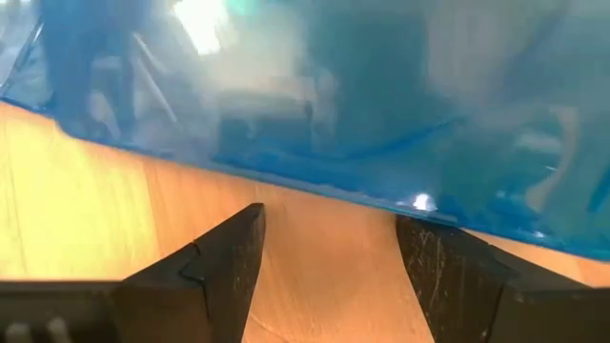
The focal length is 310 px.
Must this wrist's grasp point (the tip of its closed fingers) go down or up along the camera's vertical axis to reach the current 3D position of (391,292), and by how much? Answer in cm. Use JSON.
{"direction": "down", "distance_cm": 2.3}

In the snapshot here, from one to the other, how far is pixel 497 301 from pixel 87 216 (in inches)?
5.01

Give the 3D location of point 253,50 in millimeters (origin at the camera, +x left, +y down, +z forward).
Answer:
(19, -44, 112)

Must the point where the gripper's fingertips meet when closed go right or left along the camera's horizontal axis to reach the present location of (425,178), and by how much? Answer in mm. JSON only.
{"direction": "right", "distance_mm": 32}

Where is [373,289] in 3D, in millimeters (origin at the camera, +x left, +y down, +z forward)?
(-24, 40, 106)

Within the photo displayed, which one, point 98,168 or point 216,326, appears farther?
point 98,168

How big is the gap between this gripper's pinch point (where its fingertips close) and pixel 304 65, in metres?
0.058

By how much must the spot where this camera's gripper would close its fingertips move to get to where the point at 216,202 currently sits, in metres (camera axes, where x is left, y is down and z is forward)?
(0.042, -0.008, 0.001)

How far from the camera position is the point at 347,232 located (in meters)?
0.108

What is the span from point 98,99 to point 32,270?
65 mm

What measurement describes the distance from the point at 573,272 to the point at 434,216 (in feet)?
0.170

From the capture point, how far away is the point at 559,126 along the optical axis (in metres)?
0.108

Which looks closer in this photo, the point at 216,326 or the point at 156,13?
the point at 216,326

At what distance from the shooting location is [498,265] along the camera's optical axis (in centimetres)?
6.5

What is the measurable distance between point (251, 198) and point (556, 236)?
0.108 meters

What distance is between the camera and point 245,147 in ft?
0.360

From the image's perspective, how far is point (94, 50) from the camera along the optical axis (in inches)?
4.45

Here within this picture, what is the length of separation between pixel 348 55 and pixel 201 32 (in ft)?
0.180

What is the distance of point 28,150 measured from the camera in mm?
111

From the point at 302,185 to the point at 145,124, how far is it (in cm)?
6.2

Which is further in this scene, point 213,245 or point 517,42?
point 517,42

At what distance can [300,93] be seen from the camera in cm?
11.0

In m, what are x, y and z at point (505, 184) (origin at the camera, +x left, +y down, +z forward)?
(-0.071, 0.004, 0.108)

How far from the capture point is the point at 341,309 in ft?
0.347

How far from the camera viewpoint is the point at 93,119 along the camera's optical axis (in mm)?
112
